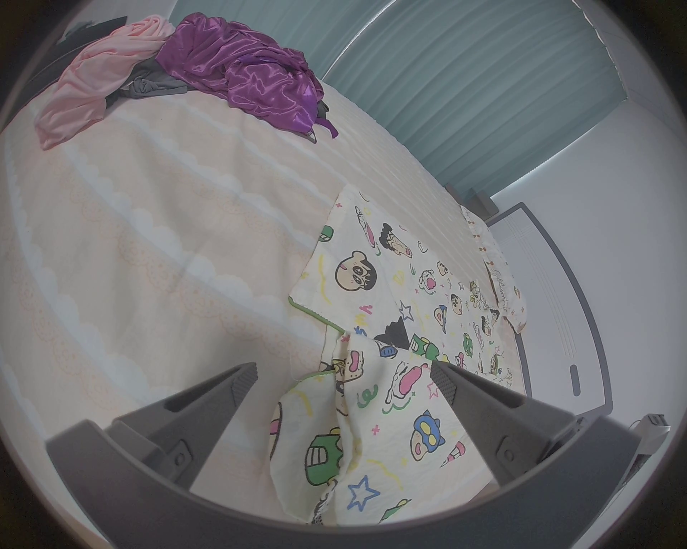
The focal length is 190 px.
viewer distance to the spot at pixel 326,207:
20.6cm.
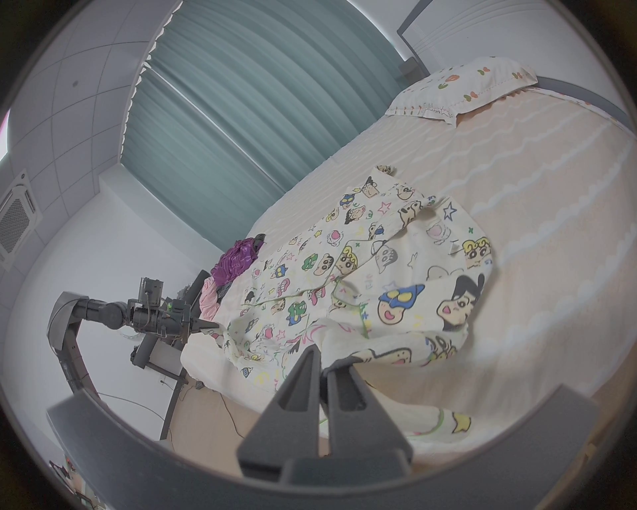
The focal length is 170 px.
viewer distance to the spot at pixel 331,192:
59.9cm.
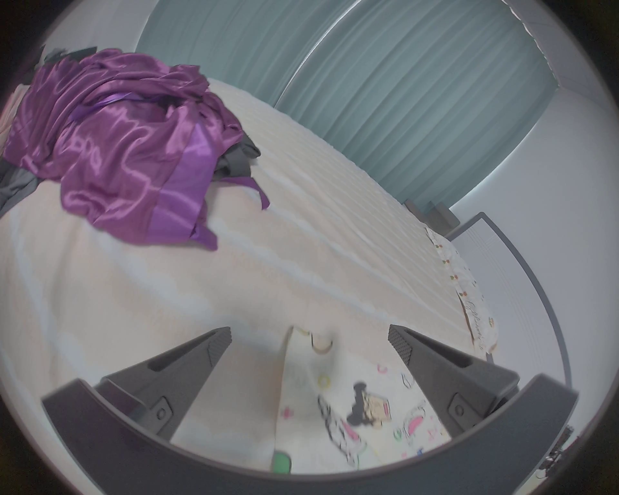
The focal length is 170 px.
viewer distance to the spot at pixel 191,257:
11.6cm.
